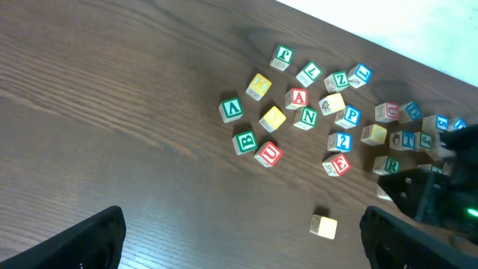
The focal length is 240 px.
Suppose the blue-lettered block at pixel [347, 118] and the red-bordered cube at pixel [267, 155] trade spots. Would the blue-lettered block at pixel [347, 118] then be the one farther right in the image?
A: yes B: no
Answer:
B
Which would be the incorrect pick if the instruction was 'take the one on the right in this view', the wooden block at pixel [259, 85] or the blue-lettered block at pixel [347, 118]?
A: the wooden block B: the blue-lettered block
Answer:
A
